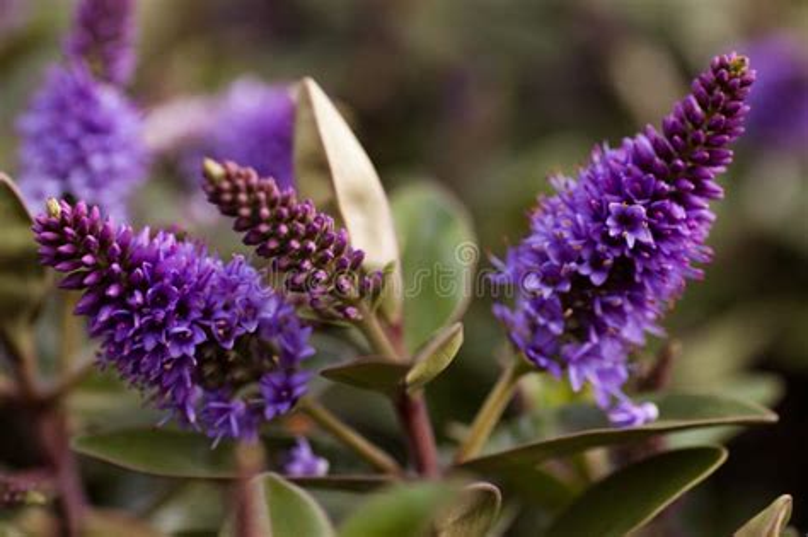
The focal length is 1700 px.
1. how long is the purple floret near (x=624, y=242)
Measure in centimetres. Tell me briefly.
Roughly 6.9 cm.
2. Along whichever side is longest, how long is the green leaf near (x=594, y=438) in centimetres? Tell me briefly.
Roughly 6.4 cm.
3. Quick one: is the purple floret near (x=624, y=242) under 5.4 cm wide? (yes/no)
Yes
4. How much jaw opening does the flower spike with unopened buds near (x=294, y=239) require in centimetres? Tell me briefly.
Maybe 1.3 cm.
